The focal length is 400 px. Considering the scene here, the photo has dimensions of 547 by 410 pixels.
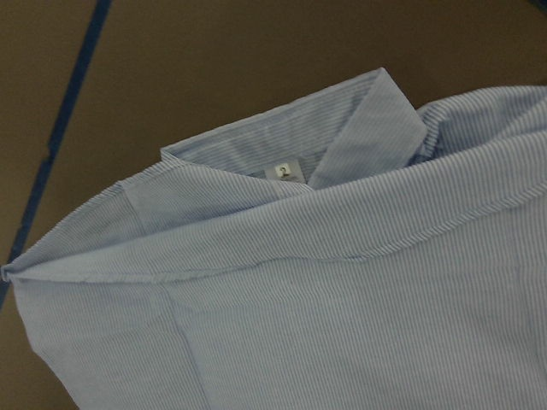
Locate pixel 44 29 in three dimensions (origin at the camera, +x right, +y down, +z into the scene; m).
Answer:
(-0.168, -0.127, 0.287)

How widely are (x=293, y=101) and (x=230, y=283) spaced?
142mm

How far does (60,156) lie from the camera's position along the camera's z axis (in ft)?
1.03

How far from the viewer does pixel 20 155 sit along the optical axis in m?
0.32

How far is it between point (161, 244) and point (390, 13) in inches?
8.79

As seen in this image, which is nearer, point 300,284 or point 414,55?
point 414,55

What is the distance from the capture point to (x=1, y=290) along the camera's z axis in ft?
1.18

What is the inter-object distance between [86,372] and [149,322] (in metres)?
0.10

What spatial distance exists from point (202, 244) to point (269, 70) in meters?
0.13

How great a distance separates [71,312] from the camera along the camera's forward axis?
34.3cm

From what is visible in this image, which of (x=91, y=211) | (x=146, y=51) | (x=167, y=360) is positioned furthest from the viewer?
(x=167, y=360)

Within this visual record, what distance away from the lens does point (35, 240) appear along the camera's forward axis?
34.0 centimetres

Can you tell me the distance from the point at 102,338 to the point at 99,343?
0.01 metres

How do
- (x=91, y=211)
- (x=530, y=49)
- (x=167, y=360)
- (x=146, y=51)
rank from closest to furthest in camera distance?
1. (x=530, y=49)
2. (x=146, y=51)
3. (x=91, y=211)
4. (x=167, y=360)

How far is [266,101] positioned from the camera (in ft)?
0.89

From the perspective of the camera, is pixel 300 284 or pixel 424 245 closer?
pixel 424 245

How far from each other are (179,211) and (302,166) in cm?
9.9

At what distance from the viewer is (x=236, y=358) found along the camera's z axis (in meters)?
0.32

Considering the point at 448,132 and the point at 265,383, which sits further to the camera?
the point at 265,383

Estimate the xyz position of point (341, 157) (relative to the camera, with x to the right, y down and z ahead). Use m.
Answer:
(0.045, -0.031, 0.268)

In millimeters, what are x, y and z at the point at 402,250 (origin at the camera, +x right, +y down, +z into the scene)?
(86, 32, 266)

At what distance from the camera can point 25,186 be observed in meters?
0.33

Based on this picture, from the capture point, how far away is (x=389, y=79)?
0.24m
